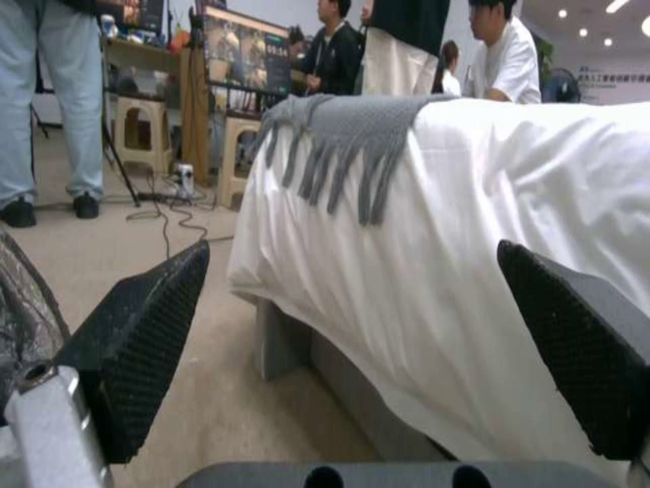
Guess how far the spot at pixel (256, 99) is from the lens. 2.12 m
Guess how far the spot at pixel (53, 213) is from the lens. 1.54 m
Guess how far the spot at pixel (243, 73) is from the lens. 1.98 m
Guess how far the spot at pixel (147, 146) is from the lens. 2.43 m
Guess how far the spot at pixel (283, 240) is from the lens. 0.57 m
